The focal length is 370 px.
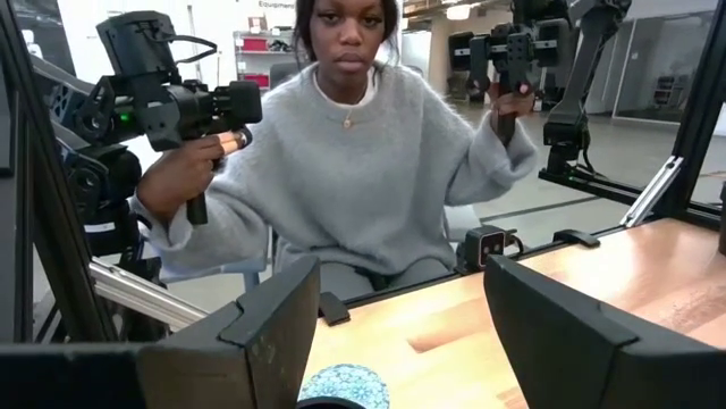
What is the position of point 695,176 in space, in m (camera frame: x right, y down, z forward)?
(0.565, -0.051, 0.620)

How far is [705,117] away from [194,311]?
796 mm

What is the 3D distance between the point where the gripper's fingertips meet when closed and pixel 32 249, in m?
0.222

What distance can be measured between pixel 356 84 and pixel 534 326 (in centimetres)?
55.2

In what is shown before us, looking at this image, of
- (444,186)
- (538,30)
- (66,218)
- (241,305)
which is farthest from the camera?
(444,186)

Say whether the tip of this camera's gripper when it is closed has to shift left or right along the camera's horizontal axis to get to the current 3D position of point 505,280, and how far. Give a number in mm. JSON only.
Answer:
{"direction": "right", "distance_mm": 25}

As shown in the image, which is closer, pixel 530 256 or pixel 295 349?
pixel 295 349

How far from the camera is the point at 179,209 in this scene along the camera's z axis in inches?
15.90

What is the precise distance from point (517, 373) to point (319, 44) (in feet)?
1.807

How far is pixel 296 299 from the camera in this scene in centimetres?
8.2

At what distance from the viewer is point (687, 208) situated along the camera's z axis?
2.105 ft

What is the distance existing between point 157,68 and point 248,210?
26.5 centimetres

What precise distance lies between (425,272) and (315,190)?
249mm

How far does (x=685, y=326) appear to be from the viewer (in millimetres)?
378

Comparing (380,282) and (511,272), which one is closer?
(511,272)

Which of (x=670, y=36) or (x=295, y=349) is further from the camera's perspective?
(x=670, y=36)

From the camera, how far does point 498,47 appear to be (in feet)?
1.716

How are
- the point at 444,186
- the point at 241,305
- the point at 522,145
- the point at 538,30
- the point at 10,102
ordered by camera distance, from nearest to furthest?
the point at 241,305 < the point at 10,102 < the point at 538,30 < the point at 522,145 < the point at 444,186

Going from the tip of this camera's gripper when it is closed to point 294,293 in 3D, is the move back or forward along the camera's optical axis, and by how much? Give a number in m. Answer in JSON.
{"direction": "back", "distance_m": 0.029}

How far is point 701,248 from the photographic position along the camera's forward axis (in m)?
0.546

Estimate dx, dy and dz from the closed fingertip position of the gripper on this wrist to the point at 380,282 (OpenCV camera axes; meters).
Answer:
(0.019, 0.116, 0.548)

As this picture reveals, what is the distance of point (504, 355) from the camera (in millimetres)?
340

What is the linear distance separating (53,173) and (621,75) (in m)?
5.135

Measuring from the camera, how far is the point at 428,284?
450 mm

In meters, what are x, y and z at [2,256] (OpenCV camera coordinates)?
(-0.187, 0.026, 0.189)

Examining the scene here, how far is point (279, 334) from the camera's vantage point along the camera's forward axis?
0.072 meters

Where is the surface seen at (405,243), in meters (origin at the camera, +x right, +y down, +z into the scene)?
(0.075, 0.067, 0.666)
